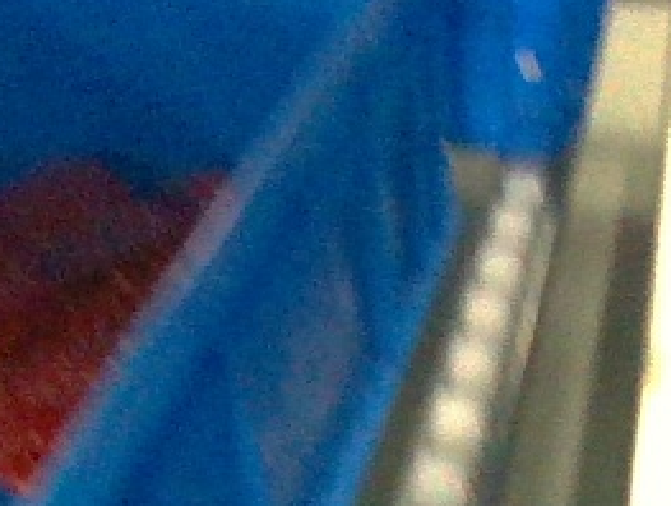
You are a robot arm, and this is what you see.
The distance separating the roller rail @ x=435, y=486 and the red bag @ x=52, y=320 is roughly 0.190m.
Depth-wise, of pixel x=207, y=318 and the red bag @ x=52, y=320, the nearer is pixel x=207, y=318.
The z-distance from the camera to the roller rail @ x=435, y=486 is 0.410m.
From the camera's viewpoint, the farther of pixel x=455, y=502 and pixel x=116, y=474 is pixel x=455, y=502.
